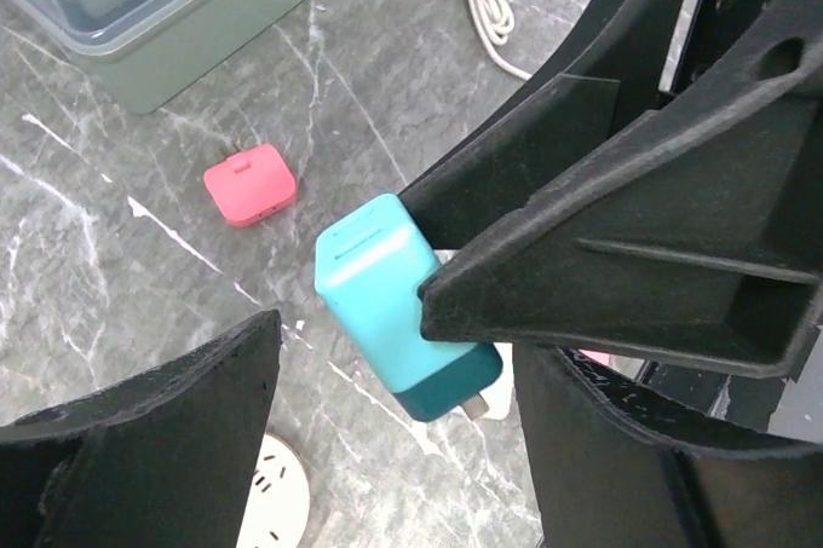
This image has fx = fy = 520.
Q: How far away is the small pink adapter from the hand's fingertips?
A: 32 centimetres from the fingertips.
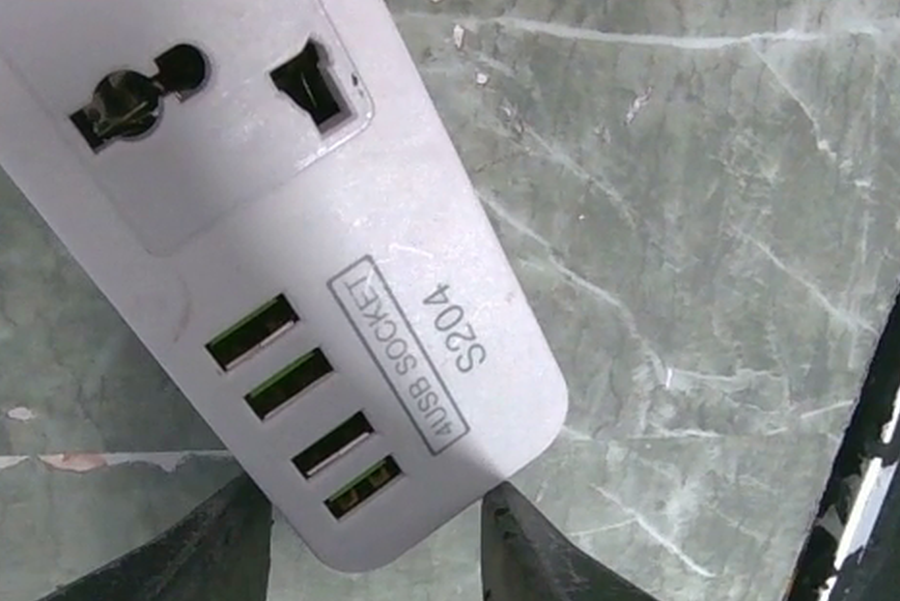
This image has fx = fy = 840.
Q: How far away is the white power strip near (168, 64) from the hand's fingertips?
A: 8 centimetres from the fingertips.
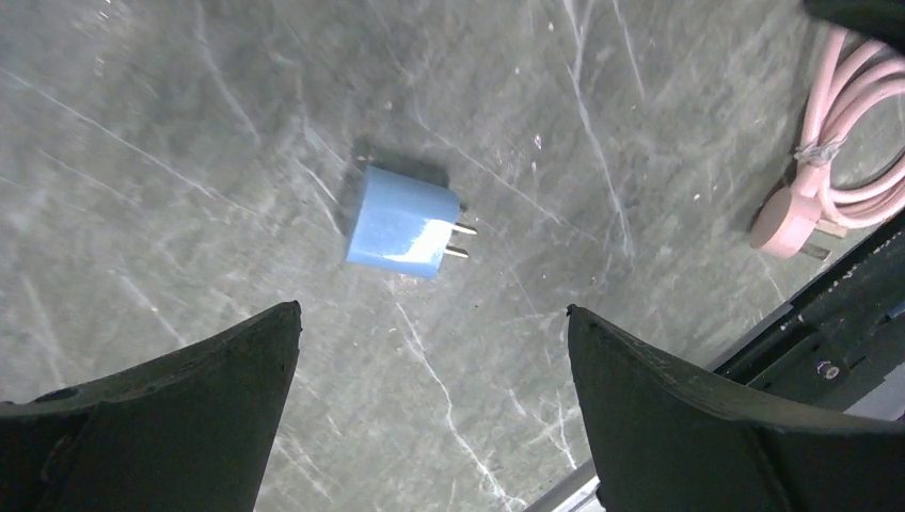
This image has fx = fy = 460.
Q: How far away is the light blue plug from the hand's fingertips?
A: 6 centimetres from the fingertips.
